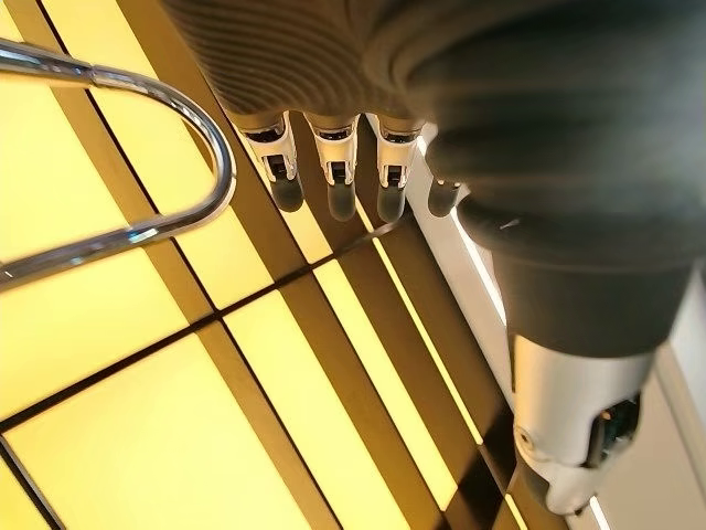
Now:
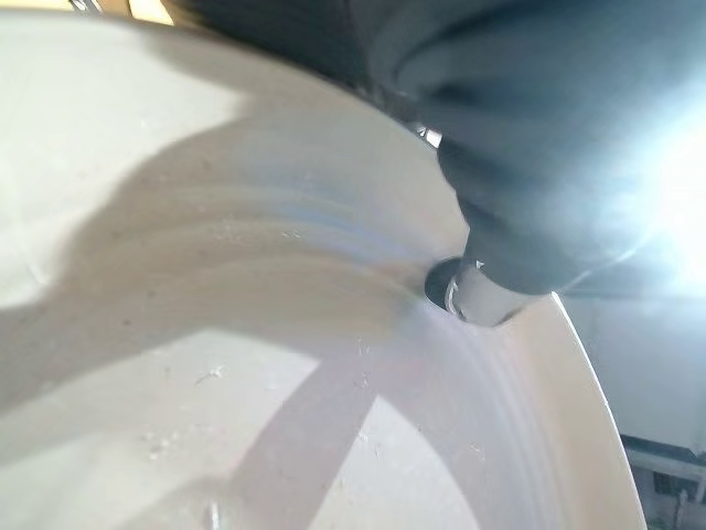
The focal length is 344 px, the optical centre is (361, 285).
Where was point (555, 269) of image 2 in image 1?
moved
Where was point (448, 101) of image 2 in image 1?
moved
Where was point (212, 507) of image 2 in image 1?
out of view
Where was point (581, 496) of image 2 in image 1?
out of view
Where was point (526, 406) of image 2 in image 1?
out of view
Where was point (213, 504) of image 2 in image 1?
out of view
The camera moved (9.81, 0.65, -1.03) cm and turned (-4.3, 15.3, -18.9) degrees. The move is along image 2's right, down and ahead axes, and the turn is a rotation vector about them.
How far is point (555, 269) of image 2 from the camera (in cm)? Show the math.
In image 1: it moved, so can't triangulate
Depth: about 9.7 cm
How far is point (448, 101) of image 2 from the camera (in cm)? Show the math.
In image 1: it moved, so can't triangulate
Depth: about 9.2 cm
